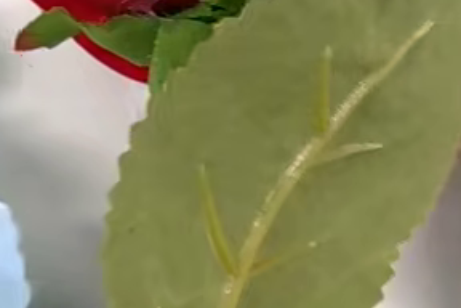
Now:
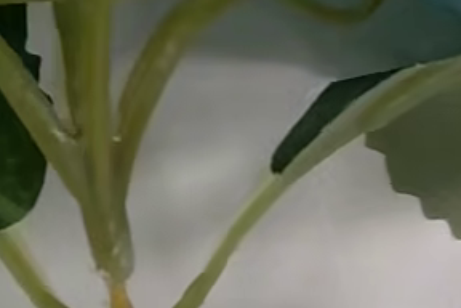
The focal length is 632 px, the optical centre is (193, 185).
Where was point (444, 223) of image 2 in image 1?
out of view
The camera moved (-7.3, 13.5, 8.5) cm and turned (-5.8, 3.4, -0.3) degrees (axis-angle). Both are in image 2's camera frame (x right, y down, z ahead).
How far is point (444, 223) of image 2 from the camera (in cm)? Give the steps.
In image 1: out of view, so can't triangulate
Depth by eye ≈ 9.3 cm
